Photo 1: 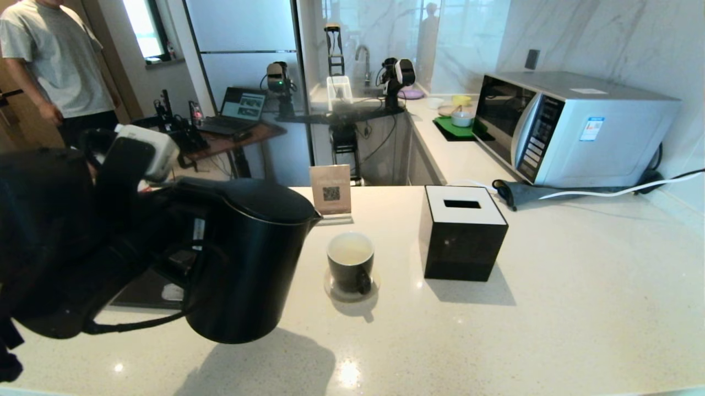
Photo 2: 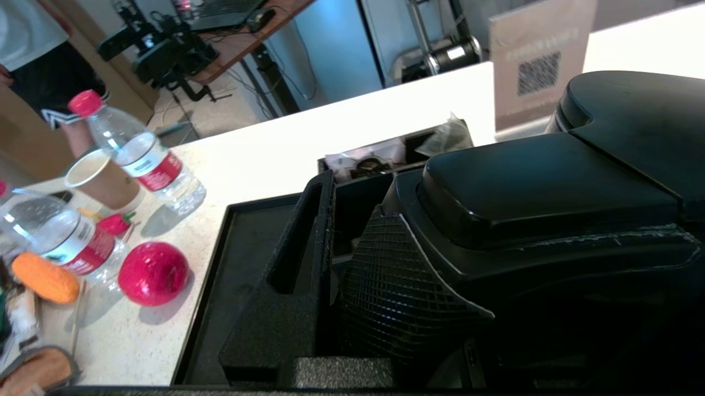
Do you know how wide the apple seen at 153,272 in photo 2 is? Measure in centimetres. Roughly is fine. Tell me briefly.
Roughly 8 cm.
